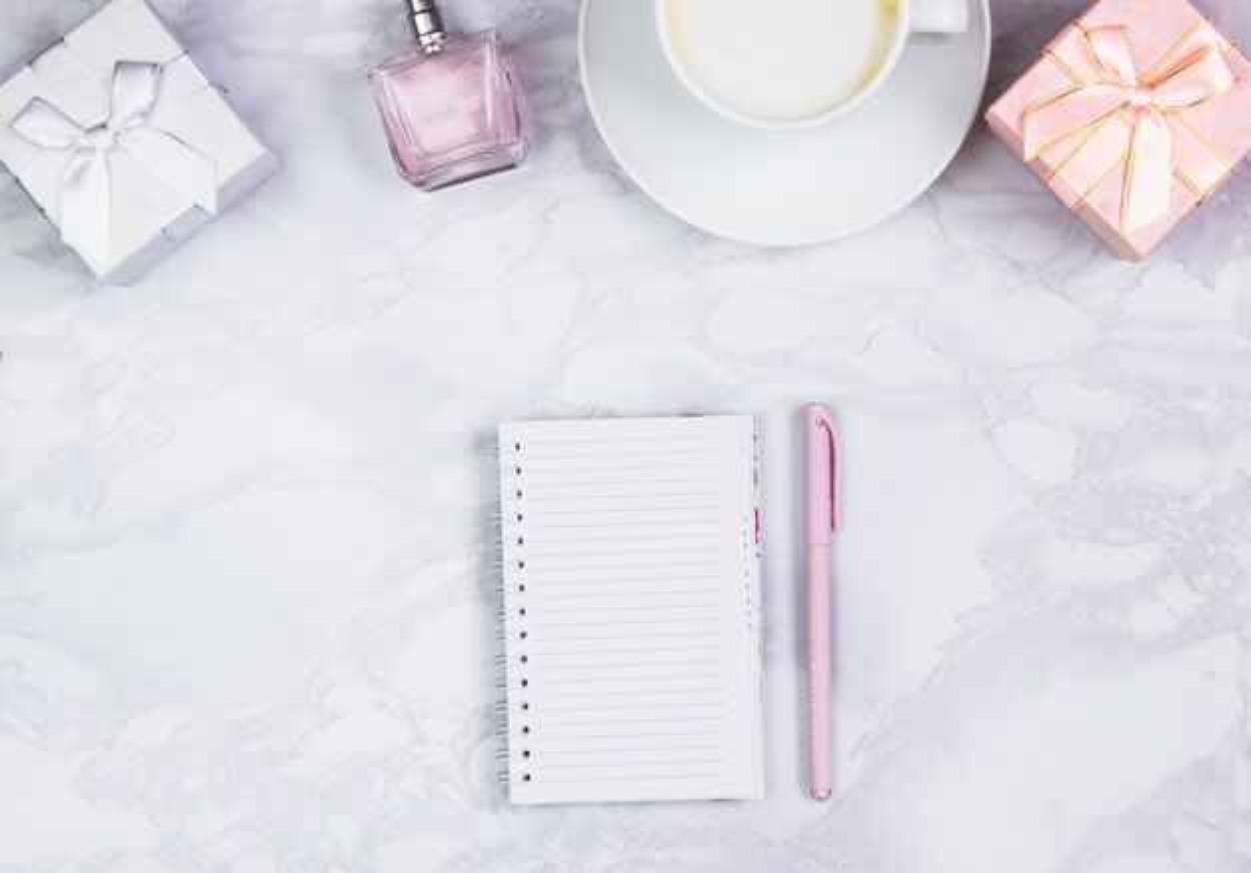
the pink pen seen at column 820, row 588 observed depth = 91.0cm.
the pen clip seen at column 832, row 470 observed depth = 91.7cm.
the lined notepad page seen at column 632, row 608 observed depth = 91.1cm.
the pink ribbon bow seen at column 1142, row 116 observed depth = 86.2cm.
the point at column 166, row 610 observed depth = 92.8cm.
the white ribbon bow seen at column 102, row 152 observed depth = 89.0cm.
